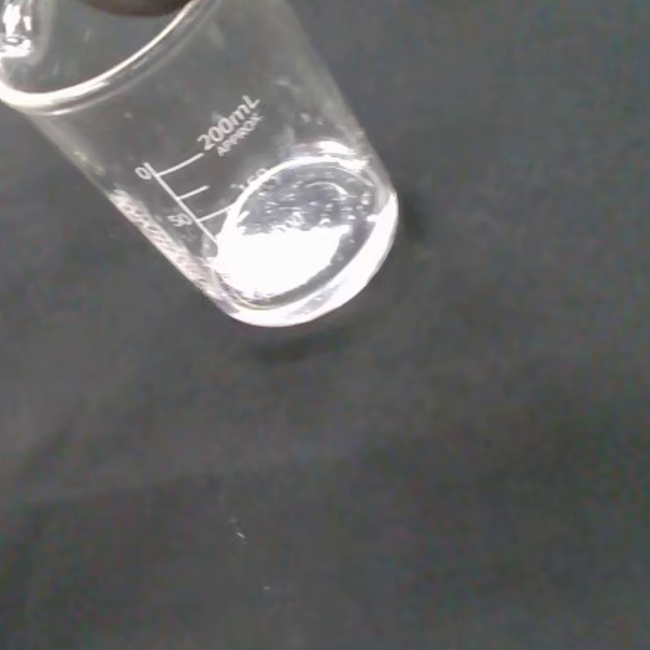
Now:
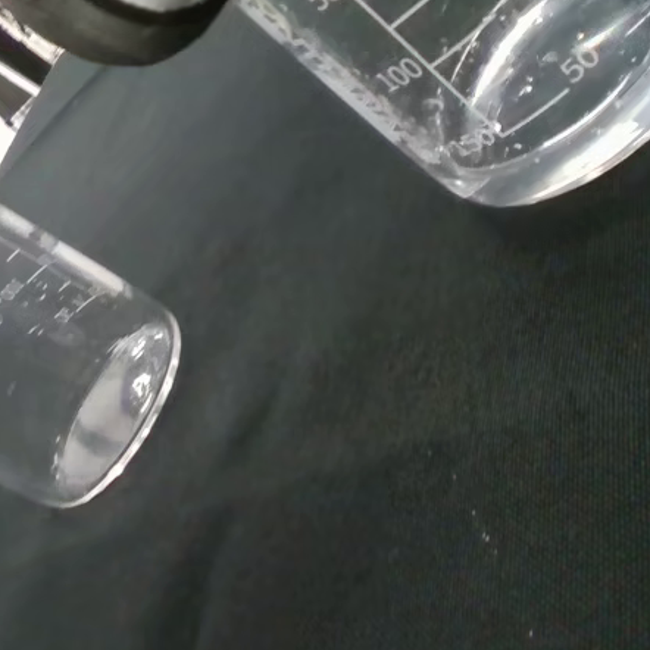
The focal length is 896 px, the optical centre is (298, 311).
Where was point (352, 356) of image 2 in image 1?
[139, 405]
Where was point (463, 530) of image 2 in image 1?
[228, 531]
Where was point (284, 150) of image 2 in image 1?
[55, 210]
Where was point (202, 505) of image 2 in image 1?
[13, 503]
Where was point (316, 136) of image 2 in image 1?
[87, 207]
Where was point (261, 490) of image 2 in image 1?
[69, 496]
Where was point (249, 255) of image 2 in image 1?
[30, 299]
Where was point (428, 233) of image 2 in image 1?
[194, 324]
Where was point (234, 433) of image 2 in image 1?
[37, 450]
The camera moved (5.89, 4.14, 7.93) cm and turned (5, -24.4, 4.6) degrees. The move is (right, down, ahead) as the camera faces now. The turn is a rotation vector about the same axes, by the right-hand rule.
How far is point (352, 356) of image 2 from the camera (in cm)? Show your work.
Match in image 1: (139, 405)
Lens distortion: small
Corrected for the turn = (139, 405) rotated by (-5, 24.4, -4.6) degrees = (539, 486)
Shift in x = 539 - 352 = 187 px
Pixels from centre = 539 - 298 = 241 px
Depth = (focal length * move right - pixels from centre * move ahead) / shift = (896 * 5.89 - 241 * 7.93) / 187 = (5277.44 - 1911.13) / 187 = 3366.31 / 187 = 18.0 cm
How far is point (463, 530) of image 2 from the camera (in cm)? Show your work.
Match in image 1: (228, 531)
Lens distortion: small
Corrected for the turn = (228, 531) rotated by (-5, 24.4, -4.6) degrees = (650, 624)
Shift in x = 650 - 463 = 187 px
Pixels from centre = 650 - 298 = 352 px
Depth = (focal length * move right - pixels from centre * move ahead) / shift = (896 * 5.89 - 352 * 7.93) / 187 = (5277.44 - 2791.36) / 187 = 2486.08 / 187 = 13.3 cm
